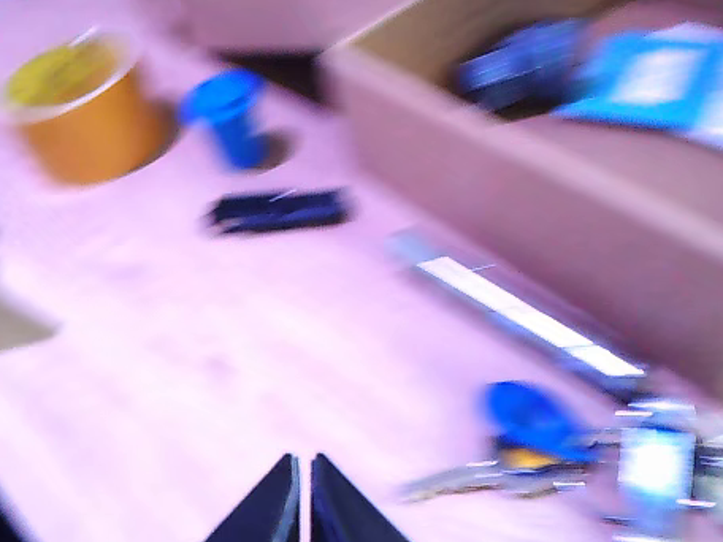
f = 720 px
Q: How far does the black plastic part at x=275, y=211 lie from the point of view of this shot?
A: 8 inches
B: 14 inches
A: B: 14 inches
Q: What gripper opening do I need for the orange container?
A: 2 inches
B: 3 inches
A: B: 3 inches
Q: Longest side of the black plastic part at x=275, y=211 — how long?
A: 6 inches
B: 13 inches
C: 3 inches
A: C: 3 inches
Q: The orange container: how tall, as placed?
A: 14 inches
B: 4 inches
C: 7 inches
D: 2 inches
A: D: 2 inches
